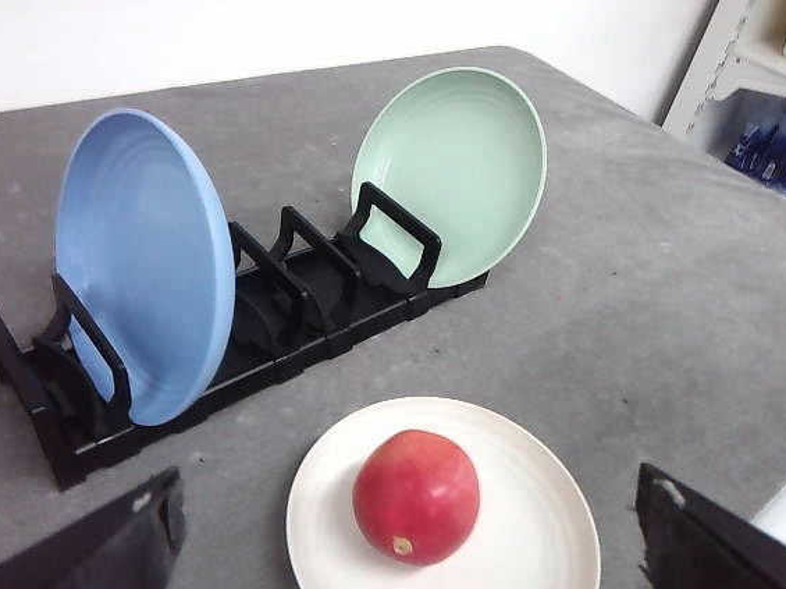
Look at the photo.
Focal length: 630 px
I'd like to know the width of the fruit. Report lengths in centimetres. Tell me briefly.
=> Best guess: 7.7 cm.
